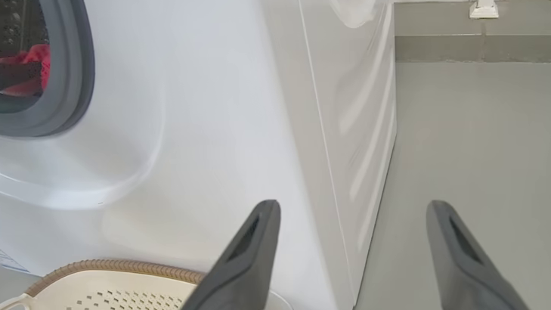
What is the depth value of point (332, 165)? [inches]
Approx. 13.0 in.
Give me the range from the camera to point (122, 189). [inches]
Approx. 15.0 in.
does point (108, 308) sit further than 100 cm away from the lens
Nope.
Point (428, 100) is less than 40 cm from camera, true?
Nope.
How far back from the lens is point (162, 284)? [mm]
Approx. 451 mm.
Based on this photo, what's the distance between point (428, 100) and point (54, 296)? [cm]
Approx. 78.4 cm.
